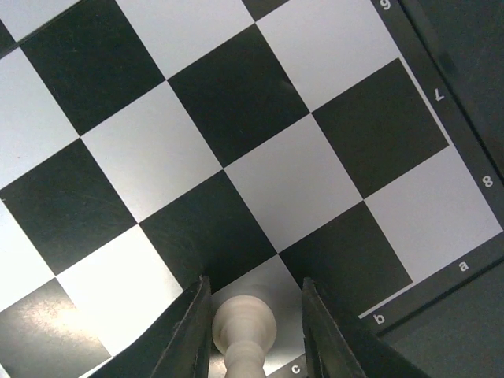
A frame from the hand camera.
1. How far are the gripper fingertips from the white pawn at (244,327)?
Looks like 0.5 in.
